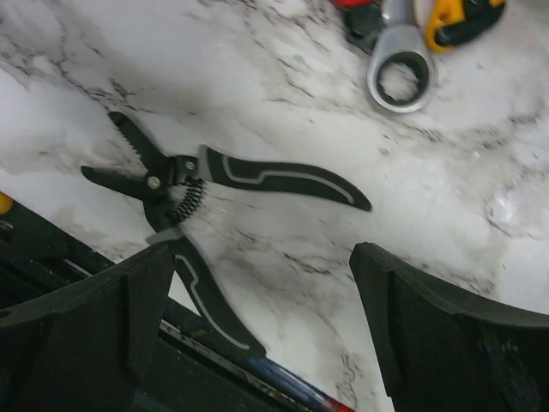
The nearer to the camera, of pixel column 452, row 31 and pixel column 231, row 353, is pixel column 452, row 31.
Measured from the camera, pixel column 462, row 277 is 198mm away.
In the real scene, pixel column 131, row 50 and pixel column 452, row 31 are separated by 178mm, point to point.
